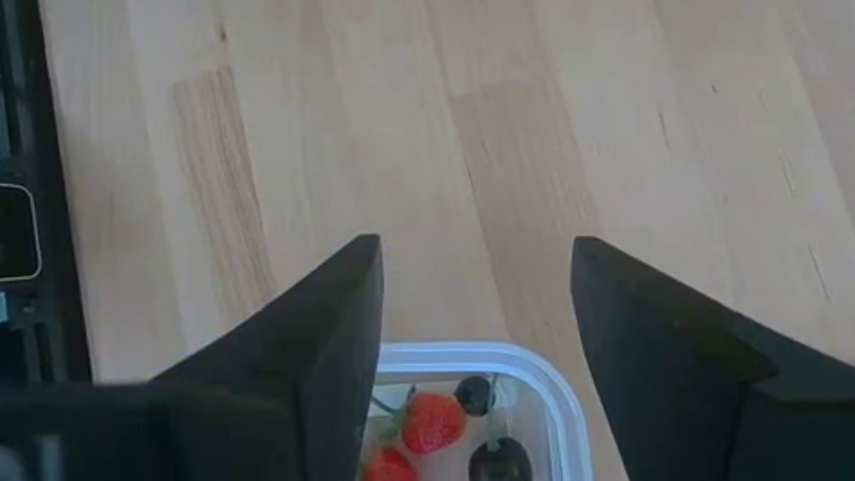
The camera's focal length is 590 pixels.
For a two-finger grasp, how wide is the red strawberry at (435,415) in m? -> 0.024 m or so.
